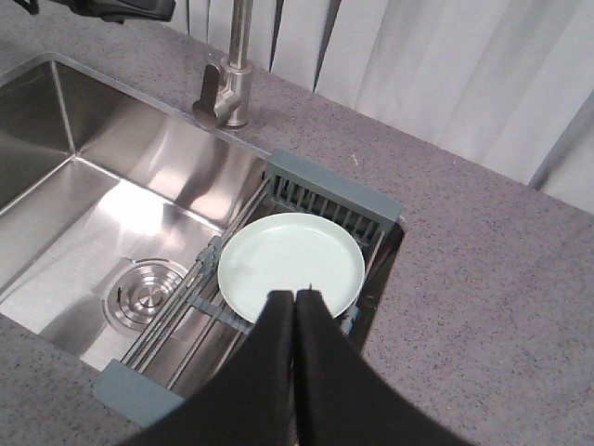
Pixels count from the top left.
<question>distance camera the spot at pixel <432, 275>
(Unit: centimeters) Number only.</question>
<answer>56</answer>
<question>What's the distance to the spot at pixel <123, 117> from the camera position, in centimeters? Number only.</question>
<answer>72</answer>
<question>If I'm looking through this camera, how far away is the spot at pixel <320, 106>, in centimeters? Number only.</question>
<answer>73</answer>
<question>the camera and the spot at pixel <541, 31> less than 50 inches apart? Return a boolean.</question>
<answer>true</answer>
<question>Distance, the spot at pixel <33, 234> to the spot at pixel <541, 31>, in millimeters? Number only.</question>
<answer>771</answer>
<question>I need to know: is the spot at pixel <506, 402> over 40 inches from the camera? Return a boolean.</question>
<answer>false</answer>
